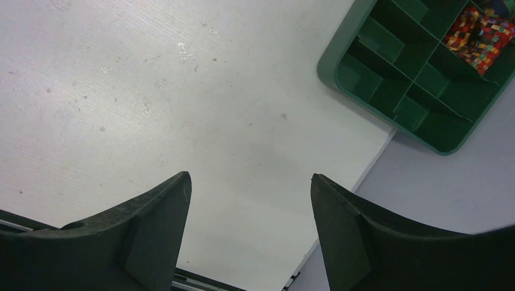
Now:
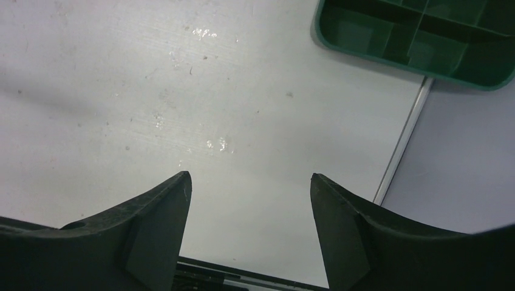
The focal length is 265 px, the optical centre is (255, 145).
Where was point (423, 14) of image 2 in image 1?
[412, 83]
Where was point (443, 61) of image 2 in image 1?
[409, 120]
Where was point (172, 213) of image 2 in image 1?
on the gripper
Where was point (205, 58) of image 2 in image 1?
[214, 60]
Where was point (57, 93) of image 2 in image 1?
[30, 48]
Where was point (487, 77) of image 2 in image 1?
[440, 144]
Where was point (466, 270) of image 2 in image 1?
on the gripper
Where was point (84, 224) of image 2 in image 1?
on the gripper
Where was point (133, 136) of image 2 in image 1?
[113, 118]
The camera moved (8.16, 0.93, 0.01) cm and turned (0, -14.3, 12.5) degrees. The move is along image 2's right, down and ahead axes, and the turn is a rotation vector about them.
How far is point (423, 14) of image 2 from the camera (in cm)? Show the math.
In image 1: (412, 83)
Lens distortion: small
Without the rotation = (412, 83) rotated by (0, 14.3, -12.5) degrees = (496, 23)
Disparity in x = 496 − 423 = 73 px
Pixels from centre = 496 − 255 = 241 px
Depth = (focal length × move right − pixels from centre × move ahead) ÷ disparity = (265 × 8.16 − 241 × 0.01) ÷ 73 = (2162.4 − 2.41) ÷ 73 = 2159.99 ÷ 73 = 29.6 cm
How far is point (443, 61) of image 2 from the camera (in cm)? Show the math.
In image 1: (409, 120)
Lens distortion: small
Without the rotation = (409, 120) rotated by (0, 14.3, -12.5) degrees = (502, 67)
Disparity in x = 502 − 443 = 59 px
Pixels from centre = 502 − 255 = 247 px
Depth = (focal length × move right − pixels from centre × move ahead) ÷ disparity = (265 × 8.16 − 247 × 0.01) ÷ 59 = (2162.4 − 2.47) ÷ 59 = 2159.93 ÷ 59 = 36.6 cm
